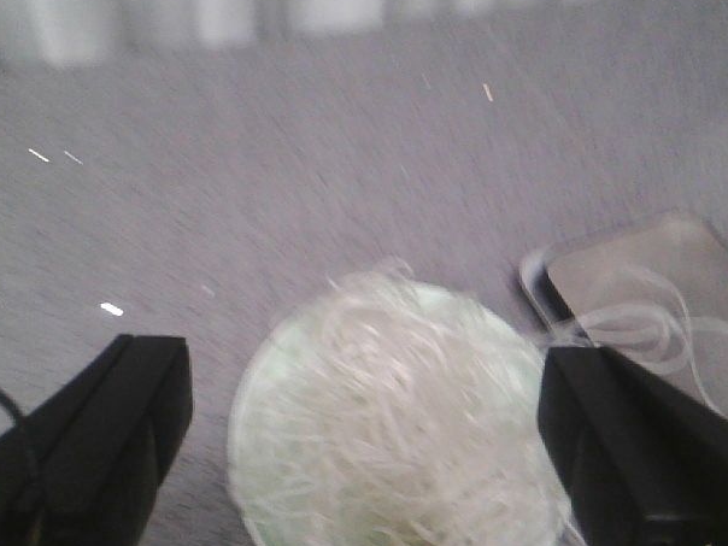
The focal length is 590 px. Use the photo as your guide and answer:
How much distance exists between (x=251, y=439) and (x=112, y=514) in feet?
0.847

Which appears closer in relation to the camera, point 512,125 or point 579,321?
point 579,321

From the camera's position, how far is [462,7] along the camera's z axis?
0.589m

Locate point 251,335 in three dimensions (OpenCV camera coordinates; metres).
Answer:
(-0.069, 0.038, 0.367)

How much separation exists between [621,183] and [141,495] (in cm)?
46.7

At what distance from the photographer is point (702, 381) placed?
0.343 metres

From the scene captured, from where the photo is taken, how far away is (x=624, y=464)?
0.078 m

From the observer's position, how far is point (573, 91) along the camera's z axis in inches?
20.93

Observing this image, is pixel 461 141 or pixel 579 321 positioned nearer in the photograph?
pixel 579 321

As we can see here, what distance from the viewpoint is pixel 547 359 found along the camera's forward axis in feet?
0.337

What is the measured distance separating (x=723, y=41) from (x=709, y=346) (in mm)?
413

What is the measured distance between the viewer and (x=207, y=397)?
34.4 centimetres

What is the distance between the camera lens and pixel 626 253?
386 mm

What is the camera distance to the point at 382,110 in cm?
49.1

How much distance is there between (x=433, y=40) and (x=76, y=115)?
1.044 feet

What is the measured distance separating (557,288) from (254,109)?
0.275 meters

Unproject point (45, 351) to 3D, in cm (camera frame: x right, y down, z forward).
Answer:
(-18.3, 4.5, 34.8)

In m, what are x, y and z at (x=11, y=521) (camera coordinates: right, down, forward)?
(-0.039, 0.027, 0.068)

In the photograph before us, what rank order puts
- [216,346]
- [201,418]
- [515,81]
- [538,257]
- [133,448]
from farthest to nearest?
[515,81] → [538,257] → [216,346] → [201,418] → [133,448]

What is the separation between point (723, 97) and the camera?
1.802 ft

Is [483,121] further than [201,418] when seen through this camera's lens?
Yes

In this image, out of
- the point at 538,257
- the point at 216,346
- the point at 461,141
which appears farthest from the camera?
the point at 461,141

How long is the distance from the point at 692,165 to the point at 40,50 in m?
0.549
